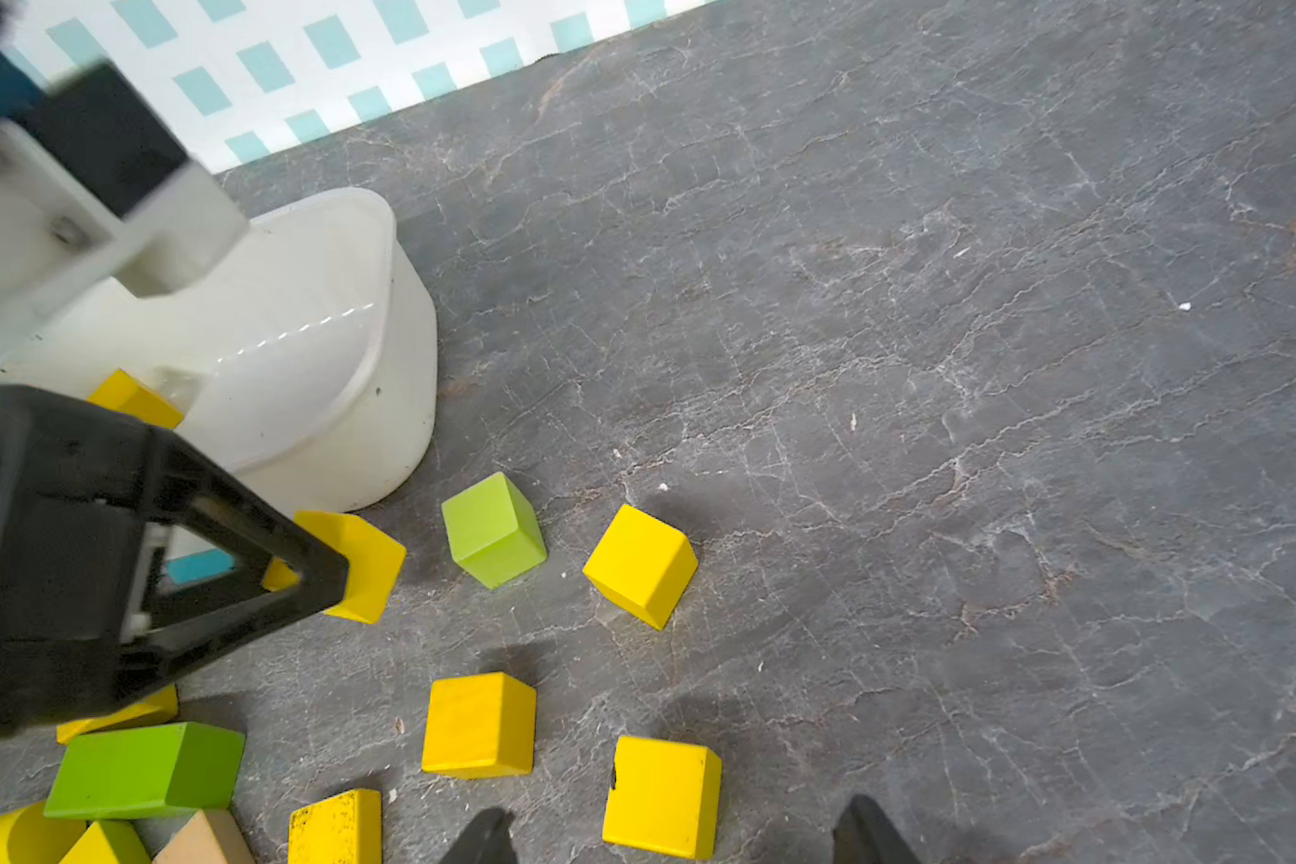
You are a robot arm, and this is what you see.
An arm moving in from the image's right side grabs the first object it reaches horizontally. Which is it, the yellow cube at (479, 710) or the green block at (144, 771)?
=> the yellow cube
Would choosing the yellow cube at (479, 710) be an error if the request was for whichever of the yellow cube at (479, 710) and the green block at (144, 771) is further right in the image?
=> no
